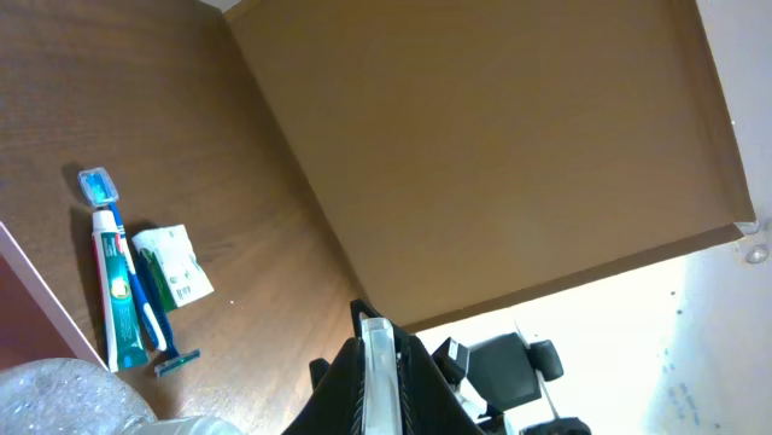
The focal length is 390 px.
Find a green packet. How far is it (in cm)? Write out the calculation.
Position in the image: (162, 243)
Endpoints: (155, 229), (189, 302)
Span in pixels = √((189 − 155)² + (302 − 229)²) = 81 px
True span ≈ 8.4 cm
Depth = focal length × true span ÷ span in pixels = 390 × 8.4 ÷ 81 = 40.4 cm
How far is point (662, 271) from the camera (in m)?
2.51
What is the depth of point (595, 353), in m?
2.76
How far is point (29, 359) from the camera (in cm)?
24.7
